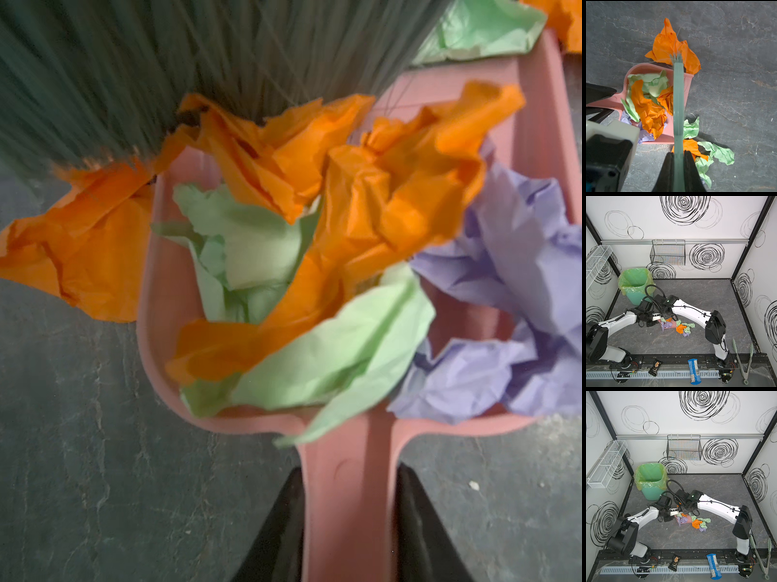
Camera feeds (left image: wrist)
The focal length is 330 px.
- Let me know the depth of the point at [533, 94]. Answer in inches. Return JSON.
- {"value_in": 4.0}
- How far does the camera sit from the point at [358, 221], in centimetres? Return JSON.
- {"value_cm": 7.5}
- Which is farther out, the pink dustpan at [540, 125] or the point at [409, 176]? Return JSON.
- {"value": "pink dustpan at [540, 125]"}
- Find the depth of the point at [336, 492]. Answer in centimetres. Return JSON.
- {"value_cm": 8.0}
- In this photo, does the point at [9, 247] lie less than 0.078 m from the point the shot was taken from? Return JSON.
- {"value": false}
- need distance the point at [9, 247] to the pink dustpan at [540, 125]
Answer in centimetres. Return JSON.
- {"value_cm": 20.0}
